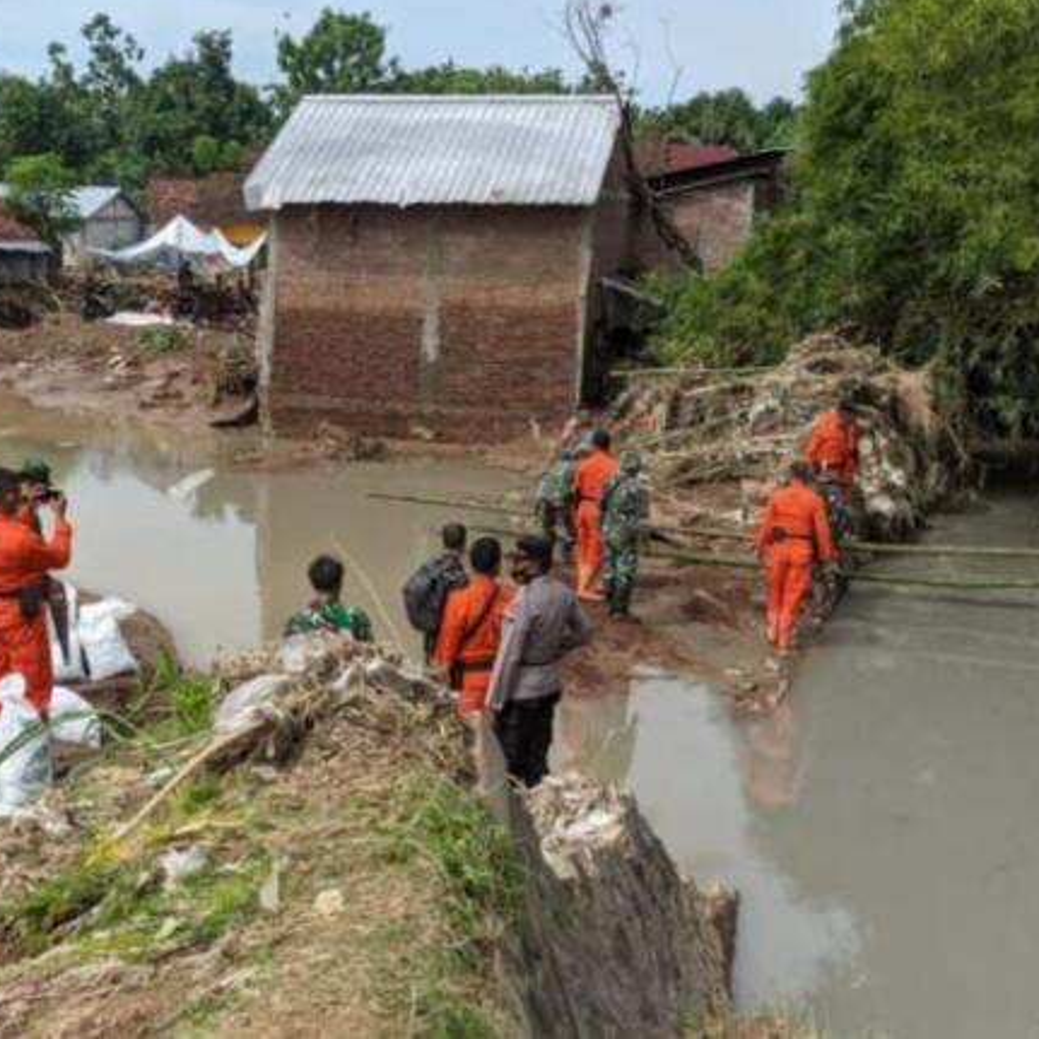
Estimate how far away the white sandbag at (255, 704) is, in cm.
367.0
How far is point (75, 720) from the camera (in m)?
6.81
